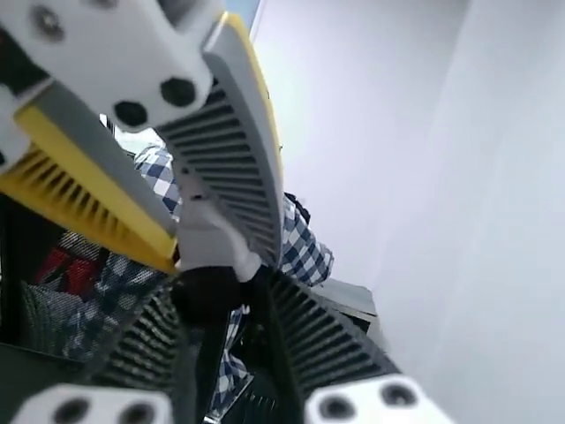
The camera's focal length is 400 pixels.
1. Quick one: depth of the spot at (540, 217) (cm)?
Around 93 cm.
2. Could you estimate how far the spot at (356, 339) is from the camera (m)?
Around 0.09 m.
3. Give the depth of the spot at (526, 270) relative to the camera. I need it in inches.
Around 36 in.
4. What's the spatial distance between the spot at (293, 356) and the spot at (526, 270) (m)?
Around 1.02 m.
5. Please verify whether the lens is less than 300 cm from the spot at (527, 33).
Yes.
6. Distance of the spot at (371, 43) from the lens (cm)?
Around 167 cm.
